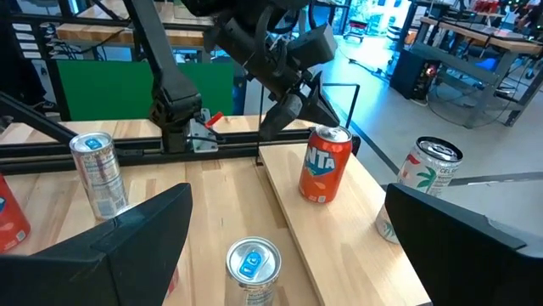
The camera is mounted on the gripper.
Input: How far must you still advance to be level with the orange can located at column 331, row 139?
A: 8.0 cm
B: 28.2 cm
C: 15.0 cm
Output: B
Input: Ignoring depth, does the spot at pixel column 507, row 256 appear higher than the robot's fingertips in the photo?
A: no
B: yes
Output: A
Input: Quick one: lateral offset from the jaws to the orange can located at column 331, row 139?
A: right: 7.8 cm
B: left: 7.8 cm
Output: A
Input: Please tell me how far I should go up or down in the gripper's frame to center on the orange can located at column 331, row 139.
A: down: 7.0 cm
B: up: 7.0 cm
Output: A
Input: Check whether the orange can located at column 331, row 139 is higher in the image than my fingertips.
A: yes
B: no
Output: A
